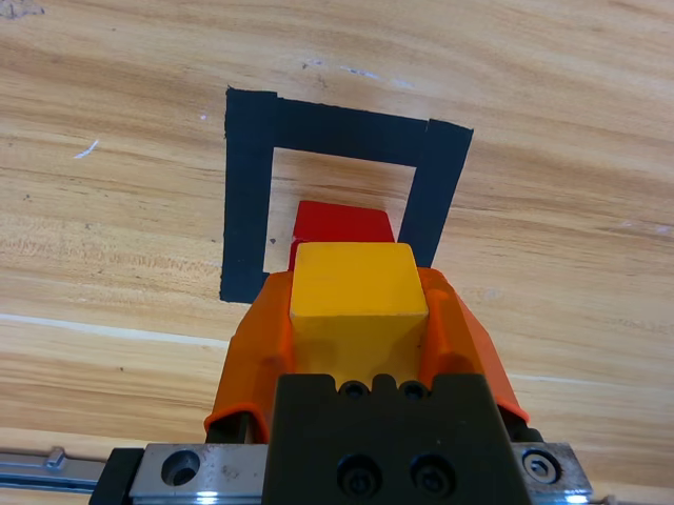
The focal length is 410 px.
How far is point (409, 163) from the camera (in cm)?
18.0
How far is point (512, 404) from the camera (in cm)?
8.9
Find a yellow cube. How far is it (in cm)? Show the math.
Pixel: (359, 309)
Edges: (291, 314), (427, 314)
Apparent span = 427 - 291 = 136 px
Actual span ≈ 3.8 cm
Depth = focal length * actual span / apparent span = 410 * 3.8 / 136 = 11.5 cm
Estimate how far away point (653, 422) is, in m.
0.26
